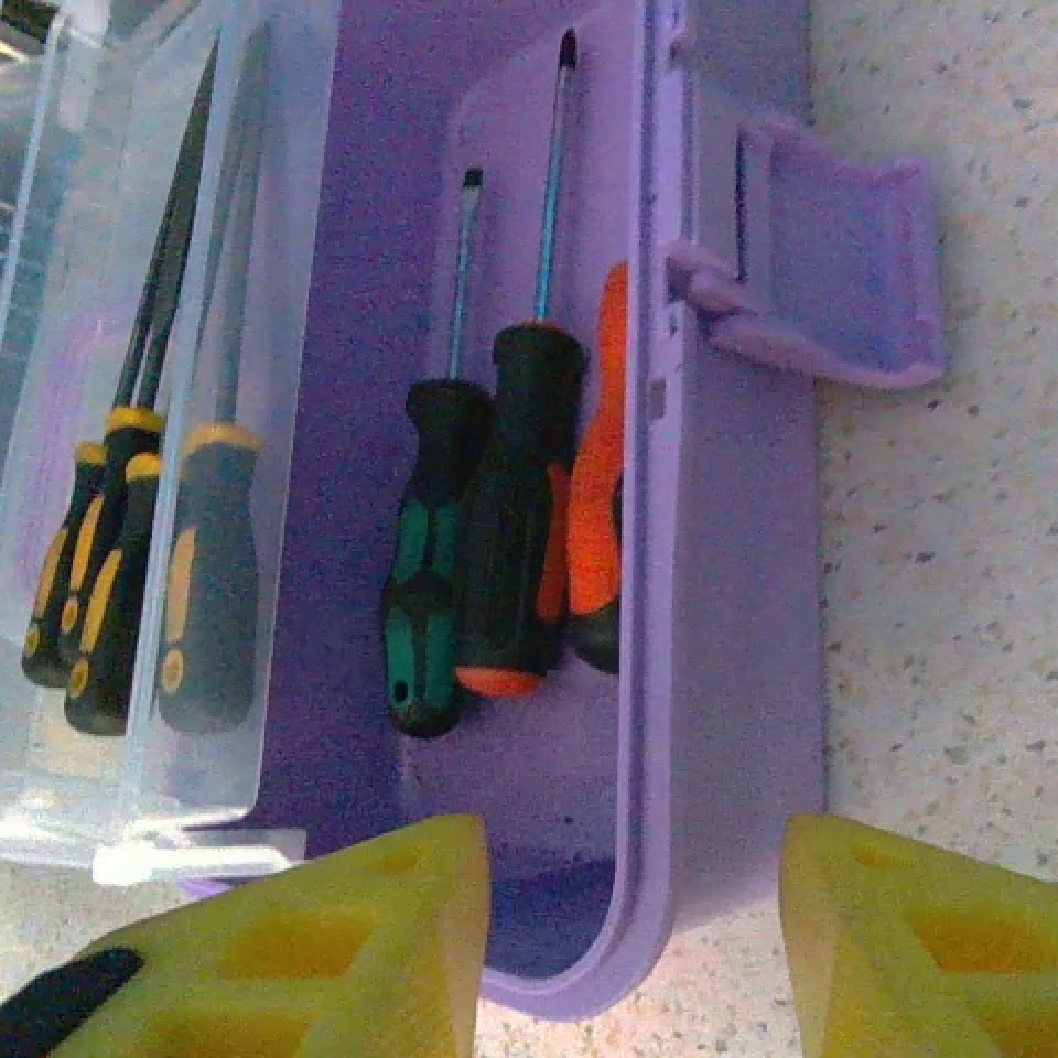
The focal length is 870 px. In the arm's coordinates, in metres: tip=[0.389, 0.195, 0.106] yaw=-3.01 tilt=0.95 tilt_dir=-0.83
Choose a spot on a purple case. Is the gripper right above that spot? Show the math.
Purple case: pixel (633, 794)
Where the gripper would land: (942, 819)
Gap right in the picture ≈ -0.011 m
Gap up in the picture ≈ 0.007 m
Picture right, in the arm's axes = (cos(yaw), sin(yaw)) = (cos(-3.01), sin(-3.01)) = (-0.991, -0.131)
Picture up, in the arm's axes = (-sin(yaw), cos(yaw)) = (0.131, -0.991)
Move = gap right × picture right + gap up × picture up = -0.011 × (-0.991, -0.131) + 0.007 × (0.131, -0.991) = (0.012, -0.005) m
Target = tip + move = (0.389, 0.195) + (0.012, -0.005) = (0.401, 0.190) m
Distance to move = √(0.012² + (-0.005)²) = 0.013 m
Lined up (within 0.02 m)? 0.013 < 0.02, so yes
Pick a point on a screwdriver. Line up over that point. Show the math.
Screwdriver: pixel (512, 571)
Where the gripper would land: (942, 819)
Gap right in the picture ≈ -0.077 m
Gap up in the picture ≈ 0.054 m
Picture right, in the arm's axes = (cos(yaw), sin(yaw)) = (cos(-3.01), sin(-3.01)) = (-0.991, -0.131)
Picture up, in the arm's axes = (-sin(yaw), cos(yaw)) = (0.131, -0.991)
Move = gap right × picture right + gap up × picture up = -0.077 × (-0.991, -0.131) + 0.054 × (0.131, -0.991) = (0.083, -0.043) m
Target = tip + move = (0.389, 0.195) + (0.083, -0.043) = (0.472, 0.152) m
Distance to move = √(0.083² + (-0.043)²) = 0.093 m
Already lined up (within 0.02 m)? 0.093 ≥ 0.02, so no
